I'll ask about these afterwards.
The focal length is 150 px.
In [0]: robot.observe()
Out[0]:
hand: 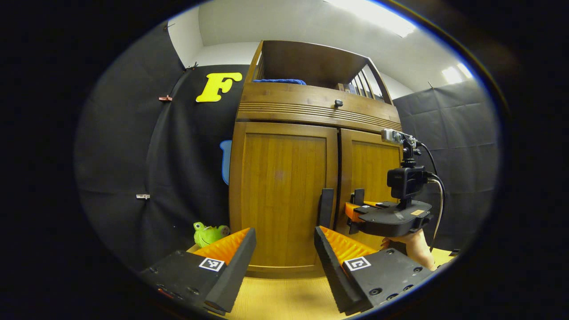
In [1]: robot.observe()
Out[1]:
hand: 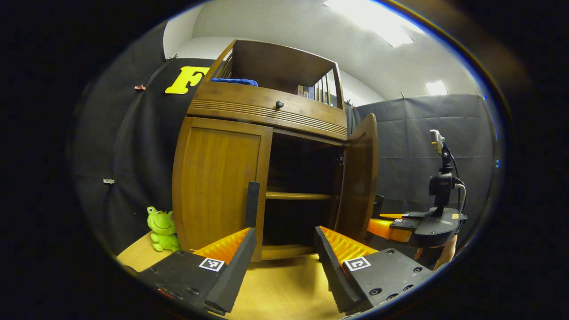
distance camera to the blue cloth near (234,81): 0.435m
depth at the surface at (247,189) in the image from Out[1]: 0.394m
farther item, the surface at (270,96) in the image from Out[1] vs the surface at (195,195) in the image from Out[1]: the surface at (270,96) in the image from Out[1]
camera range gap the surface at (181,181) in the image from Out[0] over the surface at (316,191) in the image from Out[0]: 0.368m
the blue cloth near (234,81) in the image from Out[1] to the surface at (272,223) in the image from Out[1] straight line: 0.870m
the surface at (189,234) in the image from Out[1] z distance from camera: 0.330m
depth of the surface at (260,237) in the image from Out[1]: 0.393m
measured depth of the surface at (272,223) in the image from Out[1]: 0.806m
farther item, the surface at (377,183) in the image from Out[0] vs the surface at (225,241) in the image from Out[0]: the surface at (377,183) in the image from Out[0]
